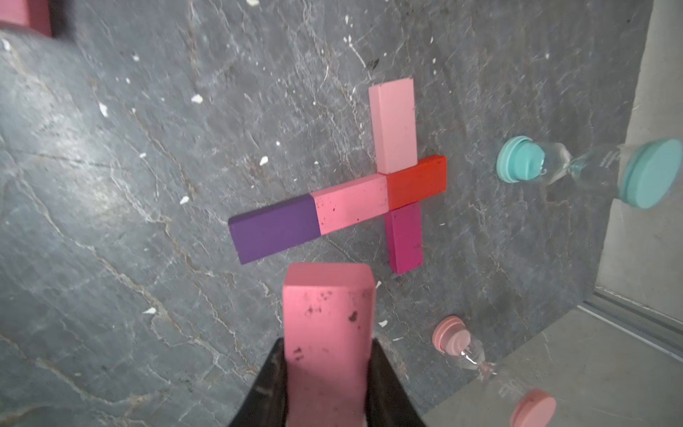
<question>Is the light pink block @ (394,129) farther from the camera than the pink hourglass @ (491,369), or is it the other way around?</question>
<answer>the pink hourglass</answer>
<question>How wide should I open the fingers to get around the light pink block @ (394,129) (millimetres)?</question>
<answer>approx. 33 millimetres</answer>
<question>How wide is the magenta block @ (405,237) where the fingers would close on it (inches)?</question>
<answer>approx. 1.3 inches</answer>
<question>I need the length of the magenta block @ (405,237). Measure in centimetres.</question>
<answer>approx. 5.8 centimetres</answer>
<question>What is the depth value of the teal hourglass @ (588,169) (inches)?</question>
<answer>approx. 7.2 inches</answer>
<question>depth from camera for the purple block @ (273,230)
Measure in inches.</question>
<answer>approx. 6.5 inches</answer>
